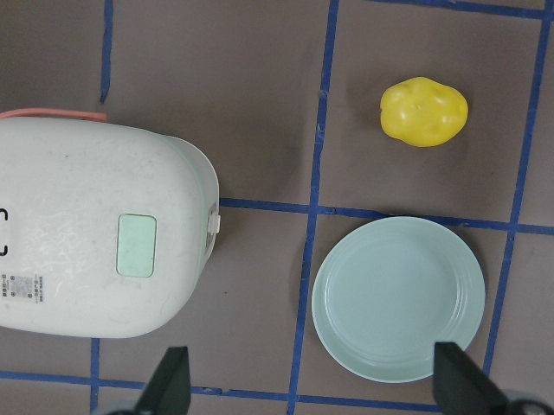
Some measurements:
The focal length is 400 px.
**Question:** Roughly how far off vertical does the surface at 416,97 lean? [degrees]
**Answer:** 79

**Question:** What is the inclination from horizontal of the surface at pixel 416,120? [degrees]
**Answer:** 17

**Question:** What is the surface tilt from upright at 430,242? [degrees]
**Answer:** 70

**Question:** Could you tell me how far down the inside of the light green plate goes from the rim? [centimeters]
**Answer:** 1.3

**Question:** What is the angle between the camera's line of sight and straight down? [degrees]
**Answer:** 8

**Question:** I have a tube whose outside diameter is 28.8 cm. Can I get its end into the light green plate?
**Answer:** no

